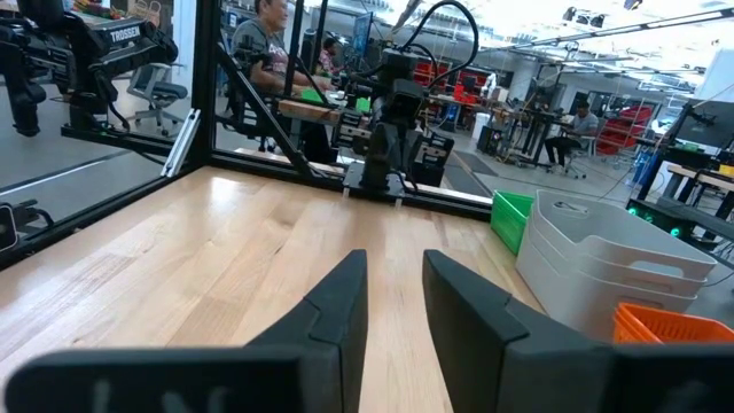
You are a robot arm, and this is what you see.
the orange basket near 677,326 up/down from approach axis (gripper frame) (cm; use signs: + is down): 20
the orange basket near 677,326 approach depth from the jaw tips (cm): 23
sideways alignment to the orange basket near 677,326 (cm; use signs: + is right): 32
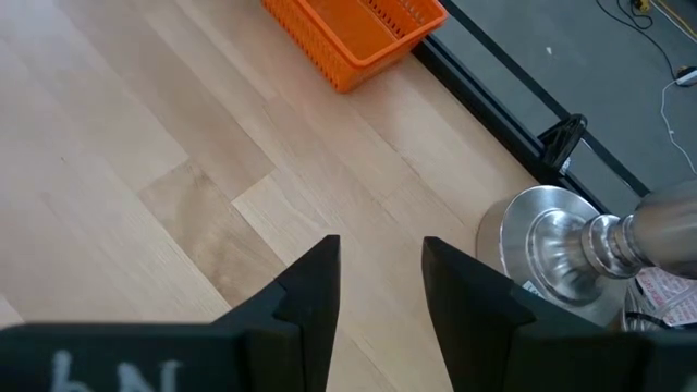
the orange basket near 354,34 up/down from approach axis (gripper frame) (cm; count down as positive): -8
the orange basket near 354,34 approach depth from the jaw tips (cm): 30
